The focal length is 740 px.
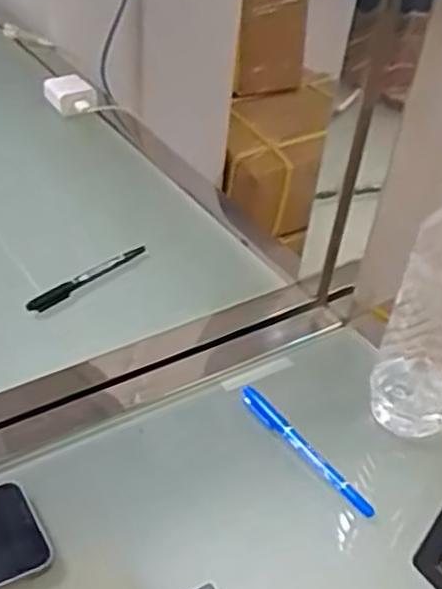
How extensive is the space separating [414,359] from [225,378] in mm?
152

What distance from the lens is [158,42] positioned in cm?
125.5

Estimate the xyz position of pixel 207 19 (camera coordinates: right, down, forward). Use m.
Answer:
(-0.024, -0.451, 1.278)

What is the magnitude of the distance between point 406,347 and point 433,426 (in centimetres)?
6.5

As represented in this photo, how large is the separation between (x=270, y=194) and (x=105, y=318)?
618 mm

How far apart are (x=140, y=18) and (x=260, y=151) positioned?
1.093 ft

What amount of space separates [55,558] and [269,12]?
134.8 cm

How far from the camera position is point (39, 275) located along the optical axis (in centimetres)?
79.5

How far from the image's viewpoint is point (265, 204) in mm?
1384

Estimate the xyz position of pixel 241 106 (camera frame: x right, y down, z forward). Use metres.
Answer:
(0.041, -0.390, 1.607)

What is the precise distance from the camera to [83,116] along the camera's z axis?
946 millimetres

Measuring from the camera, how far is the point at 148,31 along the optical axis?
1.232m

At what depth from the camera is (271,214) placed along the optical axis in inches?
54.80

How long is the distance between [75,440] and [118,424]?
3.6cm

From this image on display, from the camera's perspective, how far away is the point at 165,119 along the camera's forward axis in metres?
1.318

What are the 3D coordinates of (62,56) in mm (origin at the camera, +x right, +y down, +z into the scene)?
(-229, -340, 1096)

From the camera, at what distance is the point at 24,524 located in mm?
475

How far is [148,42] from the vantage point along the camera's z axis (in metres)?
1.246
